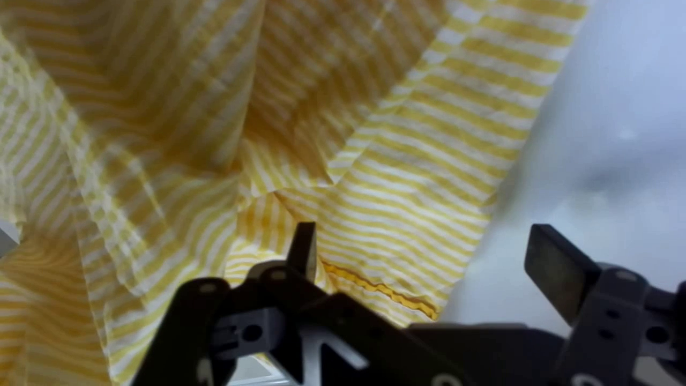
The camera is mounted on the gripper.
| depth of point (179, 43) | 0.125 m |
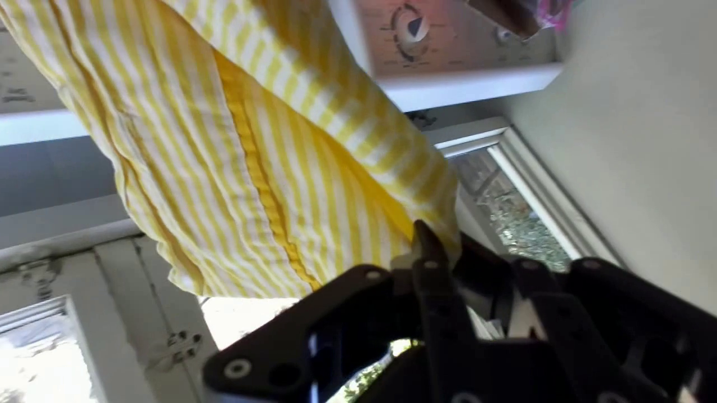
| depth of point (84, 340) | 0.514 m |
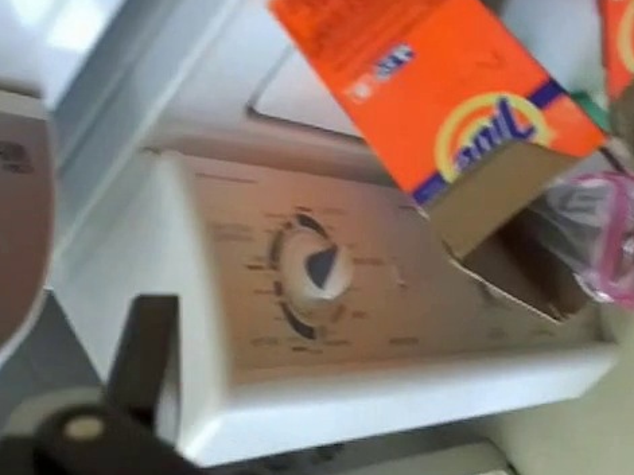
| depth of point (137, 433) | 0.113 m |
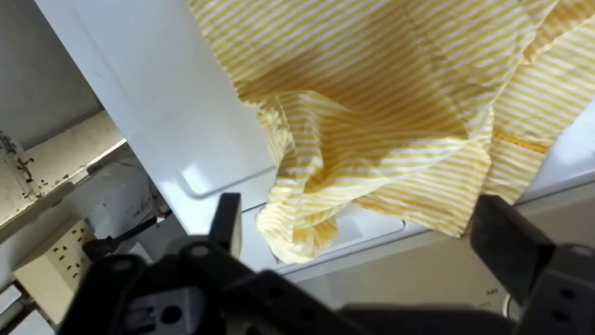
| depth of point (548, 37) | 0.389 m |
